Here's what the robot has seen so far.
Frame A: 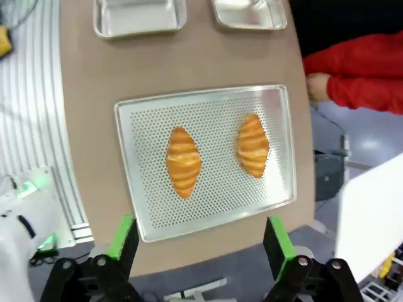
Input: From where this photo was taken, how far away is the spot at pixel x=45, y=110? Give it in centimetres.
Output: 50.6 cm.
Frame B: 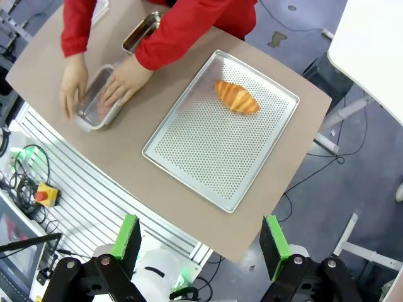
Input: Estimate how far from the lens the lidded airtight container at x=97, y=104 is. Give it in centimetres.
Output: 64.5 cm.
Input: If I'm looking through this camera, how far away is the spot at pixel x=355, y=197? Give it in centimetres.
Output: 148.8 cm.
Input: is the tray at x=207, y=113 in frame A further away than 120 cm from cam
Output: No.
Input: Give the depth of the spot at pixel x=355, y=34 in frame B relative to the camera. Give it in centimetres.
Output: 70.0 cm.
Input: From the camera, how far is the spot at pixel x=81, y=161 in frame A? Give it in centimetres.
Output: 42.8 cm.
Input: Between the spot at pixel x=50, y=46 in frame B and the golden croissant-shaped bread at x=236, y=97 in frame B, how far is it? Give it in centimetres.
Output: 78.3 cm.
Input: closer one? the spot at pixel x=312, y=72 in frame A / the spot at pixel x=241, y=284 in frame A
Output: The spot at pixel x=312, y=72 in frame A.
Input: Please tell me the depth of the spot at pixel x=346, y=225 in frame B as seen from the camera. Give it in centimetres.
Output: 145.9 cm.
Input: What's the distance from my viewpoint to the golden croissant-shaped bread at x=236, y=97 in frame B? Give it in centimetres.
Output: 61.2 cm.
